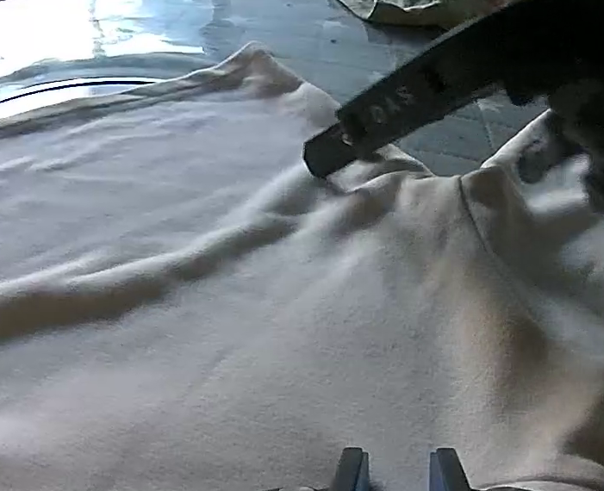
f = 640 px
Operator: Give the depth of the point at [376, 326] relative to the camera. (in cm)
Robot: 22.0 cm
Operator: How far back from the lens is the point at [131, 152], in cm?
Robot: 31.1 cm
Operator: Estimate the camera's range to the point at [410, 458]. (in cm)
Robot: 17.3 cm
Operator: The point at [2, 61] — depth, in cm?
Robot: 40.1 cm
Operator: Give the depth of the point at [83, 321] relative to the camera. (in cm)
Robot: 21.3 cm
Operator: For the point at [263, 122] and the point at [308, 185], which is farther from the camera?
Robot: the point at [263, 122]
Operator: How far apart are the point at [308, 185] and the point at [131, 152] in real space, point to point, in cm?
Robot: 9.2 cm
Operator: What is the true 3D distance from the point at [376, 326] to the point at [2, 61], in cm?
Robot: 33.9 cm
